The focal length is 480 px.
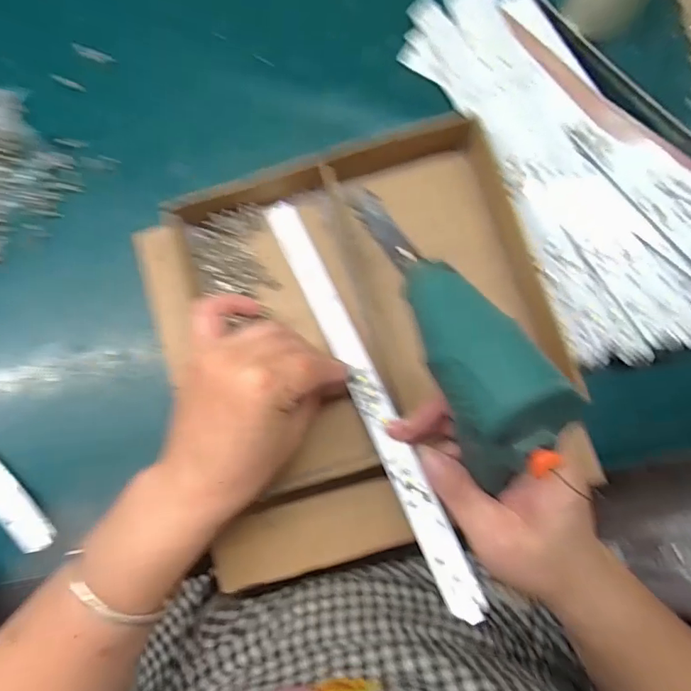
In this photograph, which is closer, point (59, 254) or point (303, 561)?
point (303, 561)

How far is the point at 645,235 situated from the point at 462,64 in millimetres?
182

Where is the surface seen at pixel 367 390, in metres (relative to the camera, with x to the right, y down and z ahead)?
(0.014, 0.029, 0.306)

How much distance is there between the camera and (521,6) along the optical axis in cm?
37.6

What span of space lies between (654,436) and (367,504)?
51.7cm

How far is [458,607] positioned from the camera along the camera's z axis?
0.24 meters

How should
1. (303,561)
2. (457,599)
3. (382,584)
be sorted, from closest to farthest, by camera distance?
(457,599) → (303,561) → (382,584)

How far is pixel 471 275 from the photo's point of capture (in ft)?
1.12

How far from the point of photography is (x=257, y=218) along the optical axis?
353 millimetres

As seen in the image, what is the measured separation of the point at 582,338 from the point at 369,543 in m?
0.19

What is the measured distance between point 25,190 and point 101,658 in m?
0.33

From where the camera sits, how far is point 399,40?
1.238ft

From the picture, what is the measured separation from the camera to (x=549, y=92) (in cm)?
35.1

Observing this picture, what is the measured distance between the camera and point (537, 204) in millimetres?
335

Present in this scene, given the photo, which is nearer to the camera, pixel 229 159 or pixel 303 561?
pixel 303 561

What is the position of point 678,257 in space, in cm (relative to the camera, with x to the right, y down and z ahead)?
(21.2, -5.6, 30.9)

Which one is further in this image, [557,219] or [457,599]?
[557,219]

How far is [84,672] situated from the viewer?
0.26m

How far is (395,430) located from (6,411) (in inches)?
11.06

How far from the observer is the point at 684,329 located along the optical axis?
11.82 inches

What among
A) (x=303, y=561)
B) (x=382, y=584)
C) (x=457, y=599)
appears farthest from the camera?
(x=382, y=584)

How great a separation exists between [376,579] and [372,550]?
0.218 ft

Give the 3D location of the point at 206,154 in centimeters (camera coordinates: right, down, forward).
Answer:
(-10.9, -15.0, 37.9)
